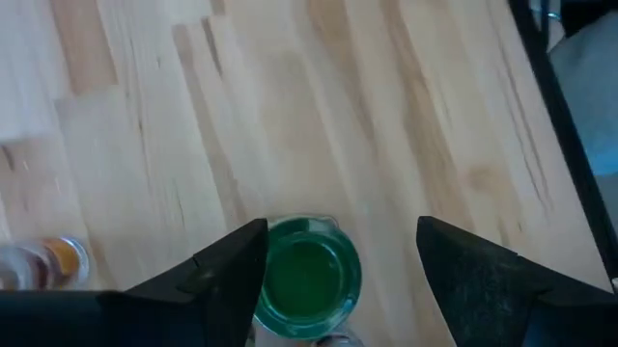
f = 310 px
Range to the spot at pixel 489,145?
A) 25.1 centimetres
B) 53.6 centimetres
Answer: A
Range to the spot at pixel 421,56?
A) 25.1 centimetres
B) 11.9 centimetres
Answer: A
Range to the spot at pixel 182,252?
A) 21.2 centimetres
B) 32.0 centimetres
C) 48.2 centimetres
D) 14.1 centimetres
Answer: A
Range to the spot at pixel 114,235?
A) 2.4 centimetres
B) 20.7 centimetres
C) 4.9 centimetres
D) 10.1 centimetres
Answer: B
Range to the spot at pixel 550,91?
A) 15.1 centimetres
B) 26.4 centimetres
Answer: B
